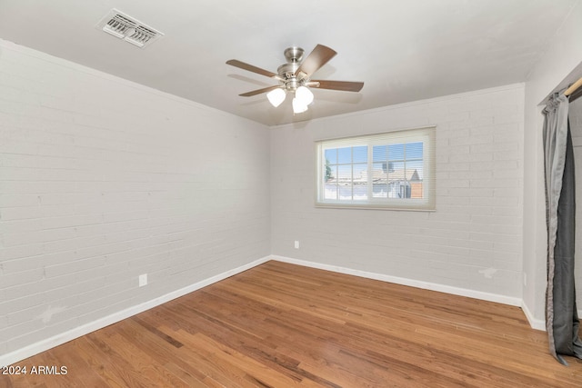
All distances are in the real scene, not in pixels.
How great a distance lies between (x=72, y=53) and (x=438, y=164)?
3999 mm

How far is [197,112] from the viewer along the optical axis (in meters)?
3.38

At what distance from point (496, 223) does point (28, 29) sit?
469 centimetres

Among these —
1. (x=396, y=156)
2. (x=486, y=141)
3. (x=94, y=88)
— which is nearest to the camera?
(x=94, y=88)

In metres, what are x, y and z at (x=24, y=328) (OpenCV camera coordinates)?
(-2.15, 1.08, 2.01)

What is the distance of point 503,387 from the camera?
1689 millimetres

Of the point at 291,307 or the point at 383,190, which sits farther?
the point at 383,190

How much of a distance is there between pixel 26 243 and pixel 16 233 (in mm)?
104

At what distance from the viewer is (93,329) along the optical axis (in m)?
2.38

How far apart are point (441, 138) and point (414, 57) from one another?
140 cm

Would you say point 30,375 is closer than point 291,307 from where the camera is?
Yes

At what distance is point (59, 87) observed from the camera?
220 cm

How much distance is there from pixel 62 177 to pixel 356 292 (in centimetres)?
336

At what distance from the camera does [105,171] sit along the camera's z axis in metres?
2.50

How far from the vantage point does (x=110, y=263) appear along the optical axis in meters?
2.52

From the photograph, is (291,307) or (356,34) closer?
(356,34)

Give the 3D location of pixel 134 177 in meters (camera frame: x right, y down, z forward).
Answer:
(-1.71, -0.18, 2.72)

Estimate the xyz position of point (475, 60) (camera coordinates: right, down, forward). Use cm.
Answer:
(166, -121, 225)

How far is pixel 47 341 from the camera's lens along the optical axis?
83.0 inches

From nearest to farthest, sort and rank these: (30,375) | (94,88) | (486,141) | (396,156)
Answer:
(30,375)
(94,88)
(486,141)
(396,156)

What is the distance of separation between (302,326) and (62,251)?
90.4 inches

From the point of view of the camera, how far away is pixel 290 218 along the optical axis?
14.7 ft

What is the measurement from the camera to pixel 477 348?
6.89ft
